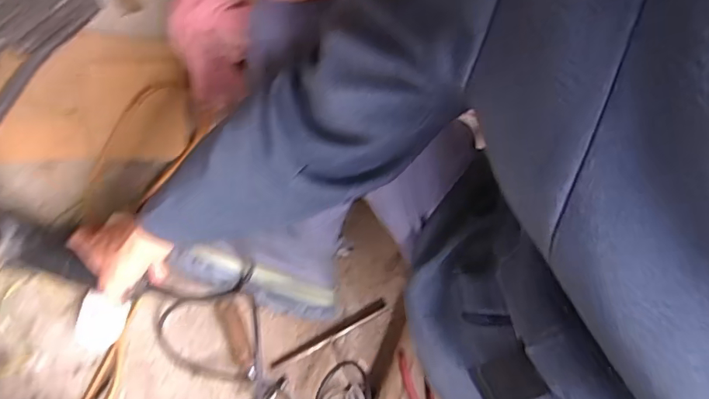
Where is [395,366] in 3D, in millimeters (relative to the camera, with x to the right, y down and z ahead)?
(49, 221, 687)

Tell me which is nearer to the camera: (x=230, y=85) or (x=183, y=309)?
(x=230, y=85)

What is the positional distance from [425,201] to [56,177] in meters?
0.53

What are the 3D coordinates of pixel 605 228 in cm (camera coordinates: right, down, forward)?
(9.1, 1.0, 20.1)

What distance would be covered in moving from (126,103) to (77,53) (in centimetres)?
10.5

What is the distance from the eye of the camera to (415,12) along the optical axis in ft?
0.78

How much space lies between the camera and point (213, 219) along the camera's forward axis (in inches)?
16.61

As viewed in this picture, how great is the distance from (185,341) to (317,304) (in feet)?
0.68

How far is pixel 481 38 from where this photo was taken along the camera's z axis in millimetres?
207

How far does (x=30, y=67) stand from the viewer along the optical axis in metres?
0.53

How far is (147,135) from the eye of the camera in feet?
2.20

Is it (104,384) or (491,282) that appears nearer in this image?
(491,282)

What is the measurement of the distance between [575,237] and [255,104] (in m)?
0.25

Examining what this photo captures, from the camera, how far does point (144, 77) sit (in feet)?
2.25

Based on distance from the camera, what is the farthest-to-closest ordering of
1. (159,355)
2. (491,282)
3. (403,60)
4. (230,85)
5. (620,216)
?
(159,355) > (230,85) > (491,282) > (403,60) > (620,216)

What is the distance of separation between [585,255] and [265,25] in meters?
0.29

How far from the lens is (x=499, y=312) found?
0.39 meters

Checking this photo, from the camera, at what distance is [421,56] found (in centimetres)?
24.2

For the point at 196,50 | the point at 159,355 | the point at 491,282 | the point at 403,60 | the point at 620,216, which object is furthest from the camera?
the point at 159,355

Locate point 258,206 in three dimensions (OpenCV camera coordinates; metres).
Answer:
(-0.081, 0.006, 0.407)

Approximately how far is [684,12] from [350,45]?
16.3cm

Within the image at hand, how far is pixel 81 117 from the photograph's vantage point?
26.61 inches

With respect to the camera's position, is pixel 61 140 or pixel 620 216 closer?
pixel 620 216
